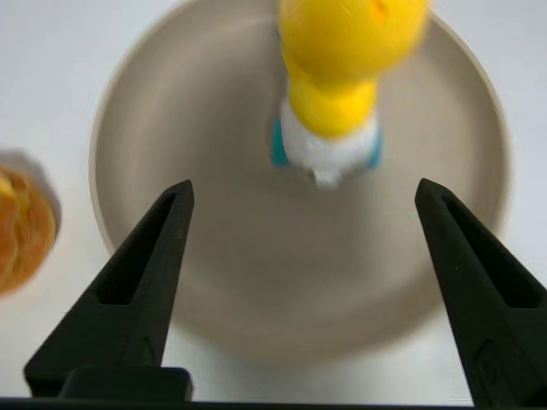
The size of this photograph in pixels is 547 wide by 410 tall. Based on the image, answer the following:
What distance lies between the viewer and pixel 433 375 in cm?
20.0

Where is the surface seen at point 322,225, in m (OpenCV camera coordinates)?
(0.028, 0.012, 0.216)

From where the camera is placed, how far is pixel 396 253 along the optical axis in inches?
8.30

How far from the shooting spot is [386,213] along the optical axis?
21.8 cm

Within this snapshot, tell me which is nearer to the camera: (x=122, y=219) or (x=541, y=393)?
(x=541, y=393)

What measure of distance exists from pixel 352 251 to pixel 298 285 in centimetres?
3.6

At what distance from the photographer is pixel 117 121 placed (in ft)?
0.69

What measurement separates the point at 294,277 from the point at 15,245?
148mm

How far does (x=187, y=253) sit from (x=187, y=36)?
0.14 meters

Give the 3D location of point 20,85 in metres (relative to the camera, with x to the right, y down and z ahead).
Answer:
(-0.168, -0.080, 0.245)

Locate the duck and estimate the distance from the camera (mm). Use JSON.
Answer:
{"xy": [337, 97], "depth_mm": 148}

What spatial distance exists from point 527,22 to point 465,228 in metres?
0.24

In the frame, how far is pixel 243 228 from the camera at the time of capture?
21.6 cm

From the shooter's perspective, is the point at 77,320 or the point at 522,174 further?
the point at 522,174

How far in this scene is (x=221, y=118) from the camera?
0.763ft

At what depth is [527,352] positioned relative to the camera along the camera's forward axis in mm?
70

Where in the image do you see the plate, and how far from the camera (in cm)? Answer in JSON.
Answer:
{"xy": [223, 273], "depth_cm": 20.8}

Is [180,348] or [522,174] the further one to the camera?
[522,174]

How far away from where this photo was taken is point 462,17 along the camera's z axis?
260 mm
